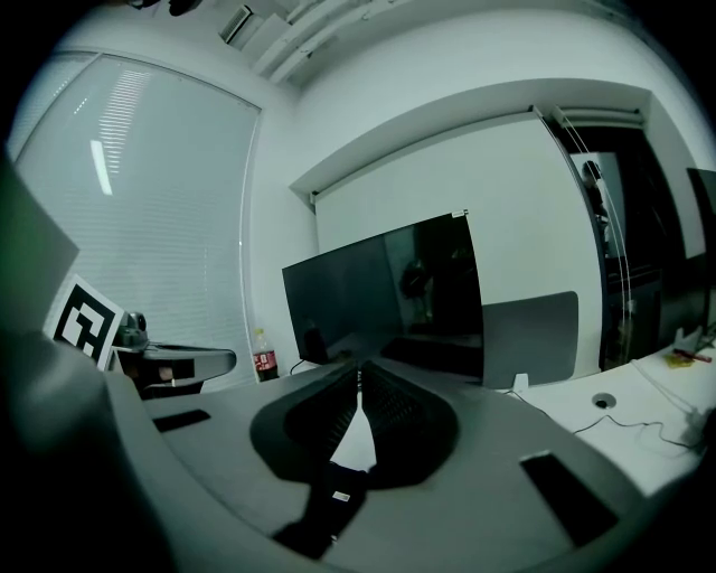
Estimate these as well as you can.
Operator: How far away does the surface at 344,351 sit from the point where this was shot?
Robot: About 489 millimeters from the camera.
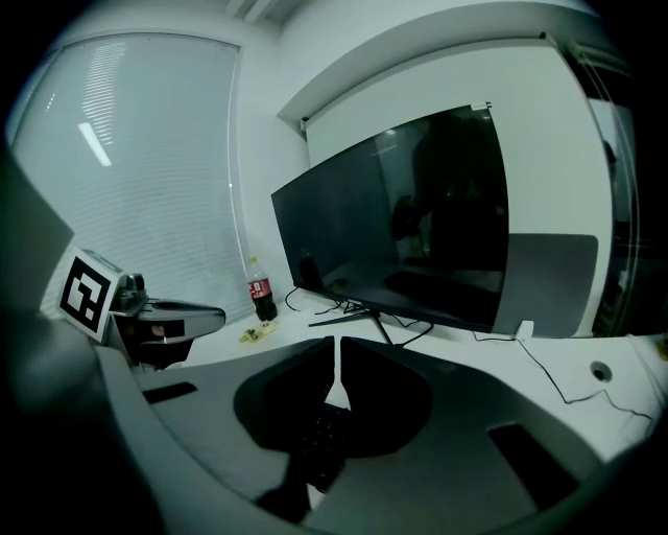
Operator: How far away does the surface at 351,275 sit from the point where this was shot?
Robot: About 395 millimeters from the camera.
